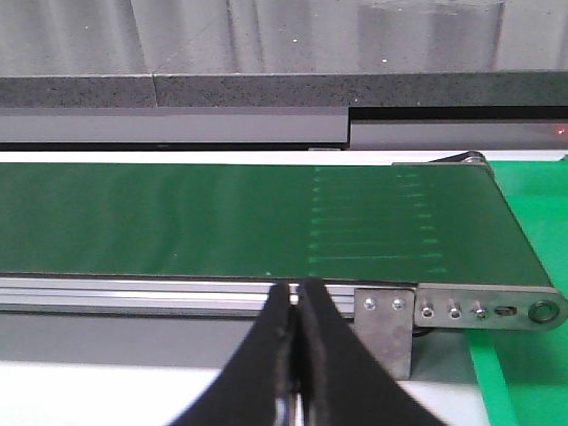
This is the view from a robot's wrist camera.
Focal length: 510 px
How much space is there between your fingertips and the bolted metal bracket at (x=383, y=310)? About 18.7 cm straight-line.
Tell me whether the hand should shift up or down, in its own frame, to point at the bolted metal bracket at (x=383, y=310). You'd move down.
